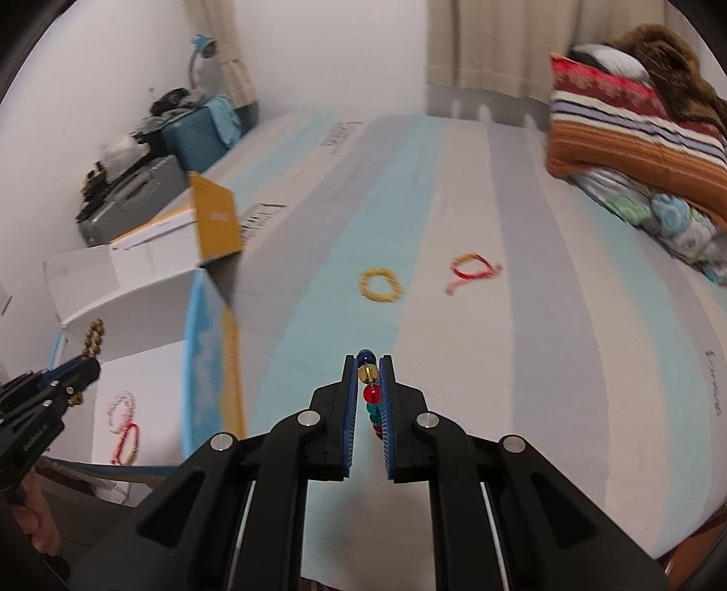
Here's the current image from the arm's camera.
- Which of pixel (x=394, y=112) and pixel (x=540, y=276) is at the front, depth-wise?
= pixel (x=540, y=276)
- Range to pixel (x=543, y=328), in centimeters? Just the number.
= 34.0
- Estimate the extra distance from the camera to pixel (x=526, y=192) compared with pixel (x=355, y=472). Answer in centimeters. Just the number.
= 35.7
